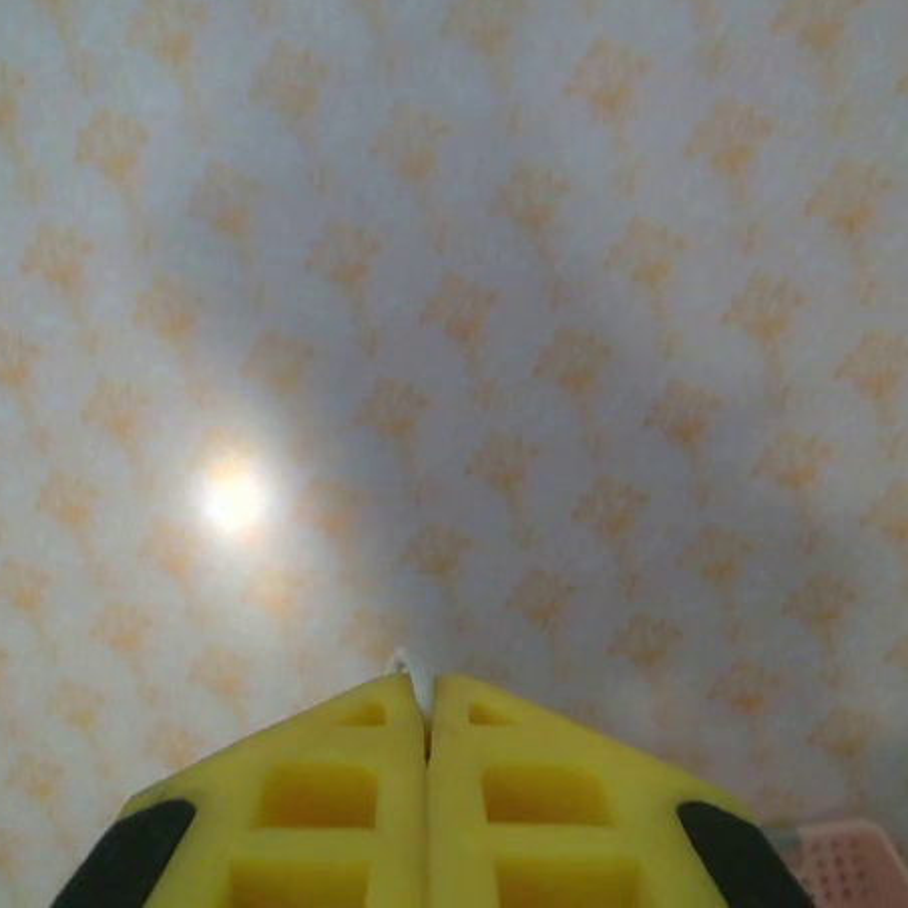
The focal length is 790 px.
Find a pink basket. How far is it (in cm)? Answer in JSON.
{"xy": [852, 866], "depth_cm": 65.5}
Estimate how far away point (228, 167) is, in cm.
57.7
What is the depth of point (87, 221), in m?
0.594
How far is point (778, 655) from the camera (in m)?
0.640
